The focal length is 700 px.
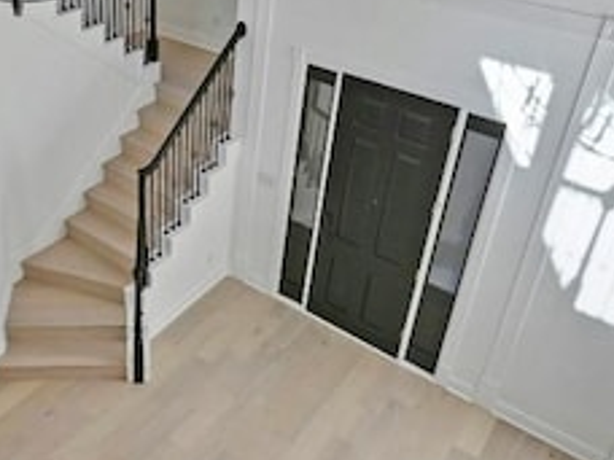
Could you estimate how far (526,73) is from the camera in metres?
4.38

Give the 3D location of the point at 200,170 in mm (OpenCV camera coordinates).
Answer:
(-894, -493, 5633)

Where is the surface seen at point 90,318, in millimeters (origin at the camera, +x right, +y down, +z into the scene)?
(-1718, 681, 5400)

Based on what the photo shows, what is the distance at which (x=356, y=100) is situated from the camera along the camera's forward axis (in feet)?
16.7

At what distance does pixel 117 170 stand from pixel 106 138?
1.11ft

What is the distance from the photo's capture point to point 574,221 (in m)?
4.64

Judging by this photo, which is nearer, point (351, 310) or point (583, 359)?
point (583, 359)

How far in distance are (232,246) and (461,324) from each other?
202 centimetres

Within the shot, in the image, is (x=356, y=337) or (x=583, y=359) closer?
(x=583, y=359)

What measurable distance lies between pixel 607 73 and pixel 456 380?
249cm

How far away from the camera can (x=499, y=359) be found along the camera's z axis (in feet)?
17.4

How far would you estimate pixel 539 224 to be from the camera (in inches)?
188

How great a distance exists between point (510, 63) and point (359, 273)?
2.04 meters

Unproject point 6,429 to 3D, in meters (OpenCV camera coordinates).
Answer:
(-2.15, 1.40, 4.89)

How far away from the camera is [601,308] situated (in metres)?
4.79

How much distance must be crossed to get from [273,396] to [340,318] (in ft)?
3.05

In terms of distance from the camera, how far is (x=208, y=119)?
18.5 ft

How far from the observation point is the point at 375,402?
549 cm

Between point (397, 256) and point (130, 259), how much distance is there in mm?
2046

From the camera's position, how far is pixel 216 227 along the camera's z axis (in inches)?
236
